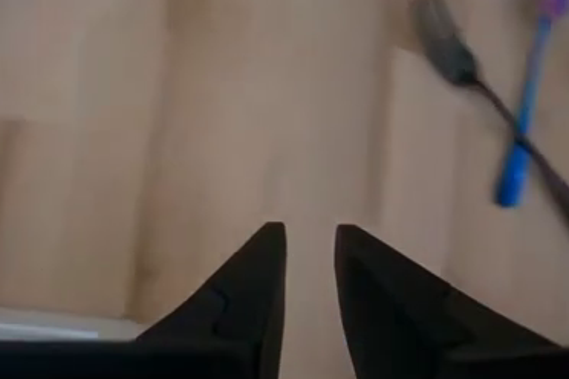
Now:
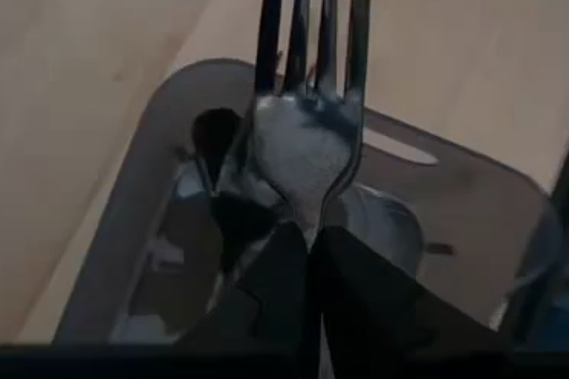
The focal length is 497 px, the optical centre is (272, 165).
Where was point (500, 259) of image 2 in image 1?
out of view
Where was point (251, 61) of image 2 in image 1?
hidden
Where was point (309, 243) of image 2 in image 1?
on the gripper
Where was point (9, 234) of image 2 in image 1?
out of view
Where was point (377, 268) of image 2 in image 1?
on the gripper
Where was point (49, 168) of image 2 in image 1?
out of view
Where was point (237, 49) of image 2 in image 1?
hidden
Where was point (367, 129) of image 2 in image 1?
hidden
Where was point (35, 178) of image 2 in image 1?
out of view
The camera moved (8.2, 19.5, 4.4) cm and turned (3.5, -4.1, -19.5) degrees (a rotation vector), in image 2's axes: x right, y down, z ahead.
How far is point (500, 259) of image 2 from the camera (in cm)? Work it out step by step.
Match in image 1: out of view, so can't triangulate
Depth by eye: about 25.1 cm
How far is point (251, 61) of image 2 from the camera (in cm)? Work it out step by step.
Match in image 1: hidden, so can't triangulate
Depth by eye: about 24.1 cm
